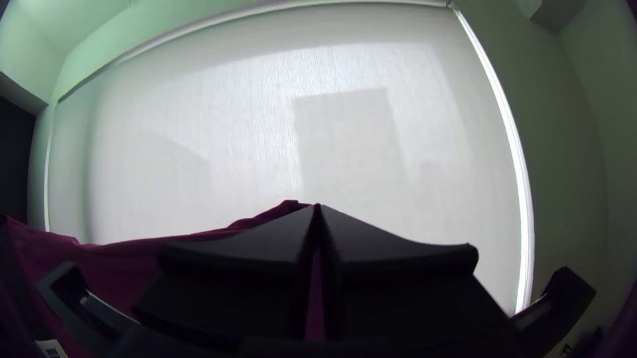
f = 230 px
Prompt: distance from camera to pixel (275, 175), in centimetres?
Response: About 48.0 centimeters from the camera.

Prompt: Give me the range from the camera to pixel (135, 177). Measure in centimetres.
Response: 47.6 centimeters or so.

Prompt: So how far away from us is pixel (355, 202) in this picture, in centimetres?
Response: Its depth is about 46.9 centimeters.

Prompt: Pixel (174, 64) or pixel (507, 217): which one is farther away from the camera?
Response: Pixel (174, 64) is the farther one.

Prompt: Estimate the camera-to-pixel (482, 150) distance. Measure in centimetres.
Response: Approximately 49.4 centimeters.

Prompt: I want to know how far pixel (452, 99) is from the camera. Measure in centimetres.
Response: Estimated at 52.0 centimeters.

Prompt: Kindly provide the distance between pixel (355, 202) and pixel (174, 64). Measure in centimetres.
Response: I get 63.8 centimeters.

